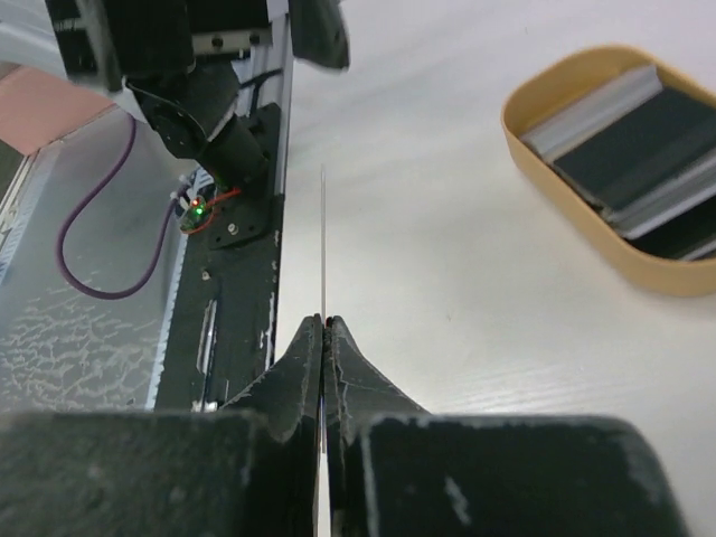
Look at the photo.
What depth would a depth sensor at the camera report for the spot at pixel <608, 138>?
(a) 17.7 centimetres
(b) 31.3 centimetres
b
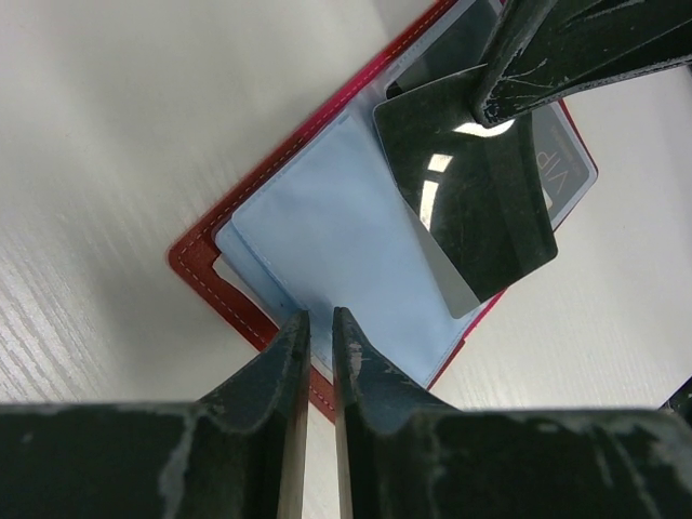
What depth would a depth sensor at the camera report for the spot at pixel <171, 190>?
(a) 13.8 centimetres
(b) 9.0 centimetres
a
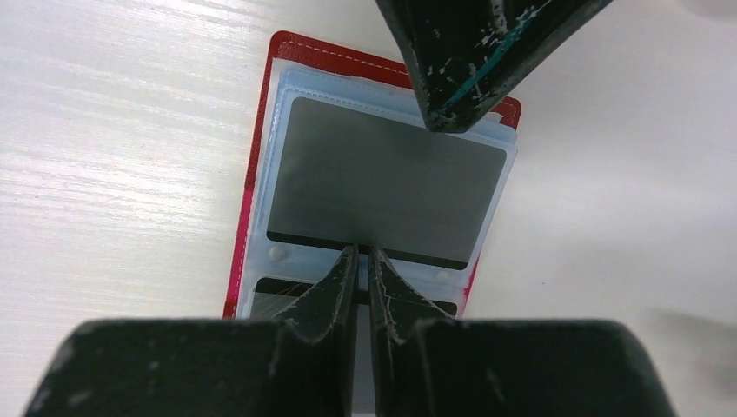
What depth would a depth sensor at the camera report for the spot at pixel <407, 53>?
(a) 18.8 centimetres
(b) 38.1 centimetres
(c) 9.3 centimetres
c
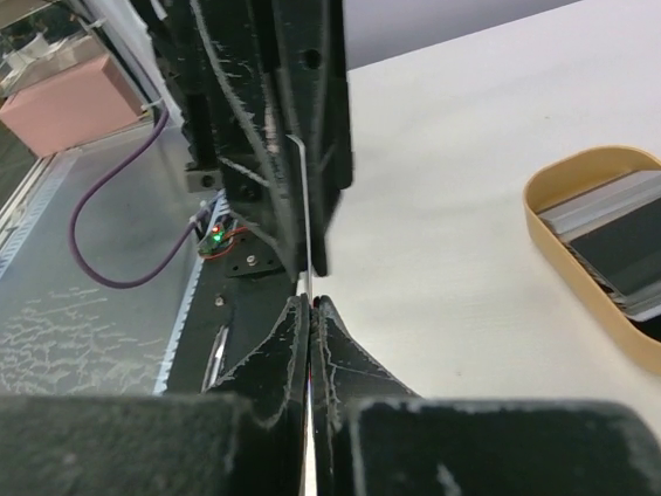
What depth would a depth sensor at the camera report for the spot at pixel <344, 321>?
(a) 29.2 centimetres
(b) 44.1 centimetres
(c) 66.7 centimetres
b
